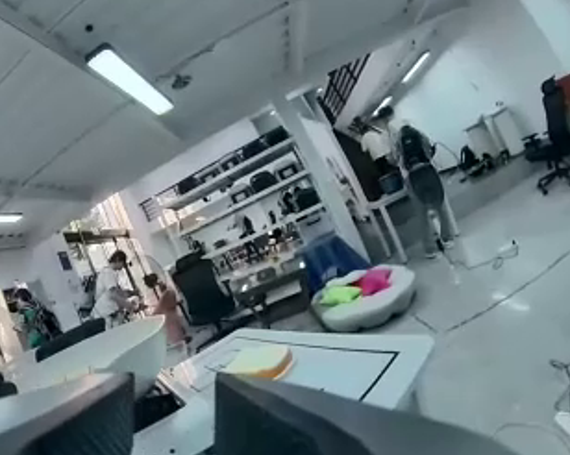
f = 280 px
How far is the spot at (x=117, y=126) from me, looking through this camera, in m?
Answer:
2.687 m
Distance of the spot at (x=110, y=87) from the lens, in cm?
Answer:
185.8 cm
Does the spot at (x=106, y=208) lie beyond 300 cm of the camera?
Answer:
yes
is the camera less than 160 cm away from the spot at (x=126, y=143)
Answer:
no
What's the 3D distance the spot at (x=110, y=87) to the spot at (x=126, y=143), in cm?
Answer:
144.5 cm
